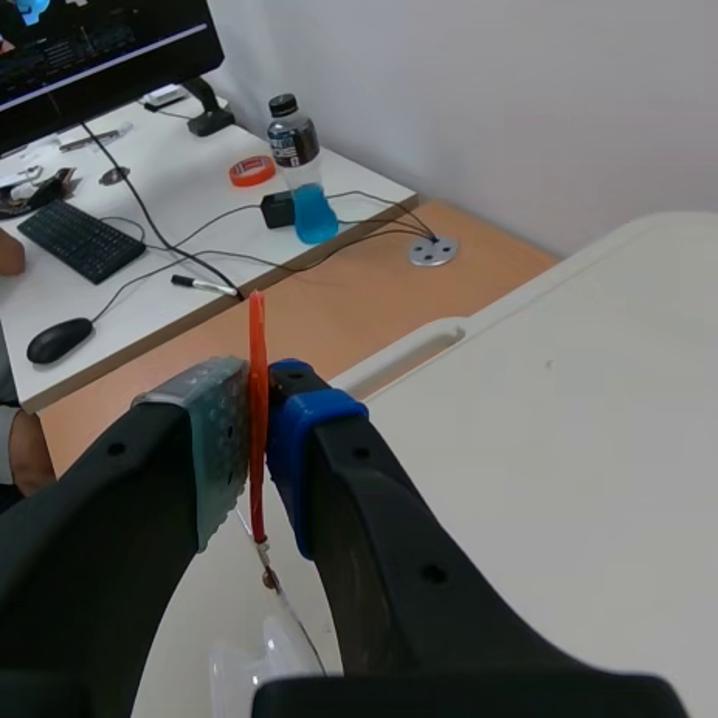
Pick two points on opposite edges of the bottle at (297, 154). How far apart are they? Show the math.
Real size ≈ 22.6 cm
Opposite edges: (282, 95), (319, 242)
Apparent size = √((319 − 282)² + (242 − 95)²) = 152 px
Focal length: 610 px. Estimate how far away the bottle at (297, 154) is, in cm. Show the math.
Depth = focal length × real size / apparent size = 610 × 22.6 / 152 = 90.7 cm
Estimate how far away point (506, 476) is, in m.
0.336
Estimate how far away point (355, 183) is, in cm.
107.2
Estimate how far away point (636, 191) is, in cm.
64.9
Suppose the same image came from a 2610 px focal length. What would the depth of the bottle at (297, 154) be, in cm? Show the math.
Depth = focal length × real size / apparent size = 2610 × 22.6 / 152 = 388.1 cm
